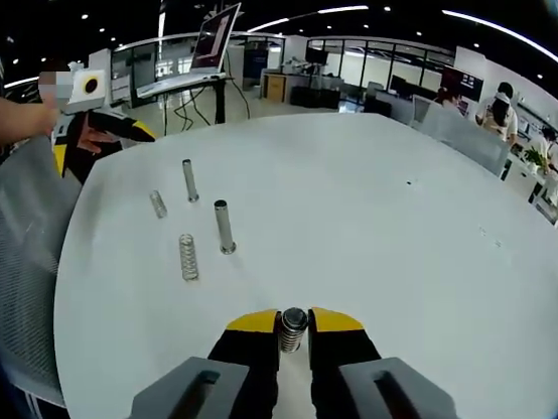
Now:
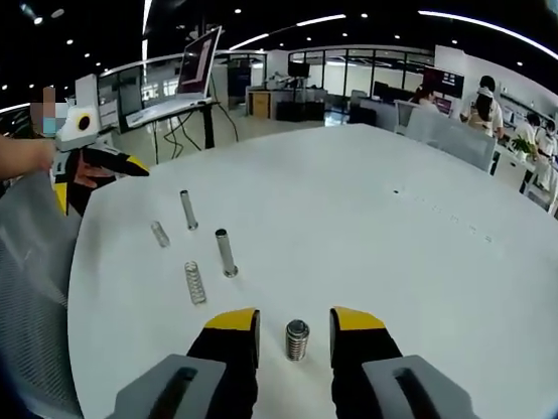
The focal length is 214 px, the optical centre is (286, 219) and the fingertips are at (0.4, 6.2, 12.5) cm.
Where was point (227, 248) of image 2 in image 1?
[225, 222]
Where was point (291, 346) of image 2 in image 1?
[285, 337]
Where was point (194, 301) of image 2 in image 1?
[185, 277]
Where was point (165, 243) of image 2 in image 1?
[162, 213]
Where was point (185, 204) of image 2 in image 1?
[187, 175]
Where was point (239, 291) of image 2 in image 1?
[235, 269]
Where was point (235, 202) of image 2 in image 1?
[241, 177]
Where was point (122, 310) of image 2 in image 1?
[110, 282]
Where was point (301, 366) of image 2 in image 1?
[295, 358]
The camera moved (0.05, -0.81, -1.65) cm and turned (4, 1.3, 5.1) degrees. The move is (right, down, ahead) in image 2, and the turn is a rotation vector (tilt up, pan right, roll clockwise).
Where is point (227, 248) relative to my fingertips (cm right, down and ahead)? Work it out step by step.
Same point in image 1: (225, 222)
Lens distortion: small
With the camera's turn undone = (225, 222) rotated by (-4, -1.3, -5.1) degrees = (221, 243)
Disparity in x = 221 − 227 = -6 px, too small to triangulate
Depth by eye ≈ 20.6 cm
Right of the camera ≈ -5.9 cm
Down from the camera ≈ 2.9 cm
Offset = (right, down, depth) − fingertips = (-5.9, 2.9, 20.6) − (0.4, 6.2, 12.5) = (-6.3, -3.3, 8.1) cm
If I closed now, would that point be between the fingertips? no
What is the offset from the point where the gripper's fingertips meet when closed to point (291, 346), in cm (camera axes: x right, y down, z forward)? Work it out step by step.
Same point in image 1: (285, 337)
Lens distortion: too large to triangulate
Depth by eye ≈ 13.9 cm
Right of the camera ≈ 0.4 cm
Down from the camera ≈ 9.5 cm
Offset = (right, down, depth) − fingertips = (0.4, 9.5, 13.9) − (0.4, 6.2, 12.5) = (0.0, 3.3, 1.4) cm
If I closed now, would that point be between the fingertips? no
